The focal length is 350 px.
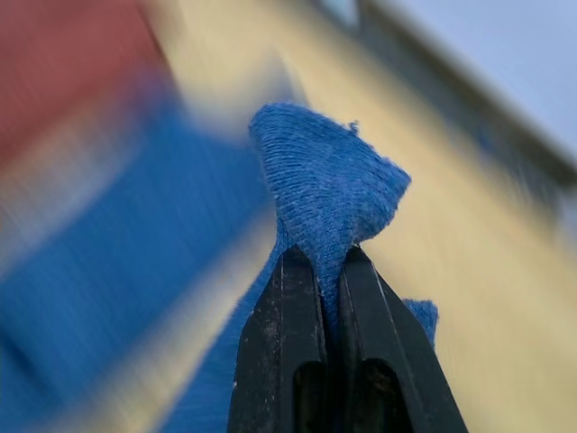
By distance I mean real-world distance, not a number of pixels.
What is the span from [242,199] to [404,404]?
0.406 feet

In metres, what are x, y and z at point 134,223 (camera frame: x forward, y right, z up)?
(0.157, -0.070, -0.005)

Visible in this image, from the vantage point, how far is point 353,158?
0.307ft

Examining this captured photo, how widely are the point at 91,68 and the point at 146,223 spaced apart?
0.307ft

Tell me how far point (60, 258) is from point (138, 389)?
6.4 cm

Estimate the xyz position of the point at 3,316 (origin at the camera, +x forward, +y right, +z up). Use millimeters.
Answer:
(136, -113, -41)

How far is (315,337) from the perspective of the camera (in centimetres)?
6.1

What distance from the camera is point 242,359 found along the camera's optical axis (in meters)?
0.062

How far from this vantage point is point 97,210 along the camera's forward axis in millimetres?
160

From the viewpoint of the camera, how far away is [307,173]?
8.8 centimetres

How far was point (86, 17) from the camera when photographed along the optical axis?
19.5 cm

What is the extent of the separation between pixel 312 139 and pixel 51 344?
4.97 inches

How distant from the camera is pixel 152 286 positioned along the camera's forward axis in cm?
14.6

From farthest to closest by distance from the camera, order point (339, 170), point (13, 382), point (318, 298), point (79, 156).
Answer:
point (79, 156), point (13, 382), point (339, 170), point (318, 298)

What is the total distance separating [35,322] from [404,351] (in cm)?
14.1

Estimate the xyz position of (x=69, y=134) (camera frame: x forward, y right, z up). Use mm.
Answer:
(172, -109, 38)

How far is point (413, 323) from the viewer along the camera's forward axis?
0.066m

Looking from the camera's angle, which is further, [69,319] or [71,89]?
[71,89]

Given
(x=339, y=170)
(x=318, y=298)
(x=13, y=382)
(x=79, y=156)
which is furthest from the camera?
(x=79, y=156)

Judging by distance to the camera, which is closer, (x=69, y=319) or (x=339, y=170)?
(x=339, y=170)

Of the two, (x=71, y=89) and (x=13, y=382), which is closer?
(x=13, y=382)

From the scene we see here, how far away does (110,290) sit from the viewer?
143 mm

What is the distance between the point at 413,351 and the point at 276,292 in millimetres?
27
